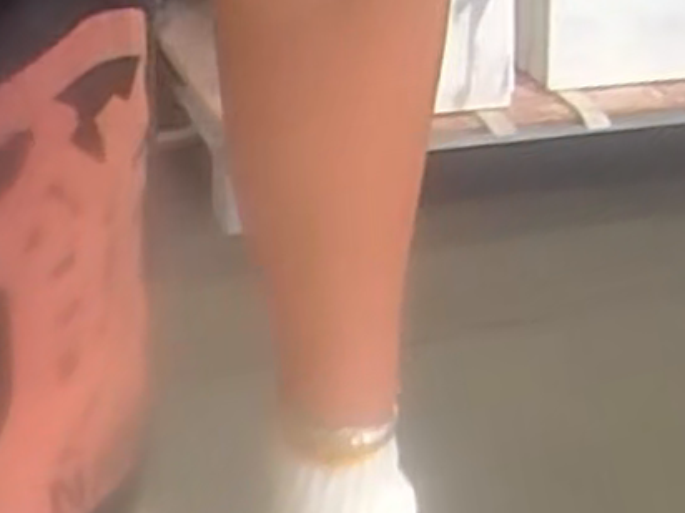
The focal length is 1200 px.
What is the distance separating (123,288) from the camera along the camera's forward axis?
0.542 meters

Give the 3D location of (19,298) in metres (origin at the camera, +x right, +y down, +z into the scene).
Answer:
(-0.132, 0.017, 0.491)

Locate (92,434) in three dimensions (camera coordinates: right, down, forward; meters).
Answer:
(-0.112, 0.080, 0.537)

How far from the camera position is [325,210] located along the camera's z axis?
449mm

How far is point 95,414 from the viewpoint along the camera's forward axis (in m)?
0.537

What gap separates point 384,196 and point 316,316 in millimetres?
57

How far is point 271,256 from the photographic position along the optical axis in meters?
0.470

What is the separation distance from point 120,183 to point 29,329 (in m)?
0.077

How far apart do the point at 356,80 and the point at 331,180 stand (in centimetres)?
4.3

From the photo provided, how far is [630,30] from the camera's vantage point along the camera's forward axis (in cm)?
146.6

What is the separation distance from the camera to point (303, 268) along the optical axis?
1.520 ft

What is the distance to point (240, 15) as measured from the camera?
42.7cm

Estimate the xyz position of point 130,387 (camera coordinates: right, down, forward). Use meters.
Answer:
(-0.098, 0.061, 0.555)

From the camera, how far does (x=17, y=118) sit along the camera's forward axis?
466 millimetres

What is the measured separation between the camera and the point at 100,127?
1.676ft

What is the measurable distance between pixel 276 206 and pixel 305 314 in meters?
0.046
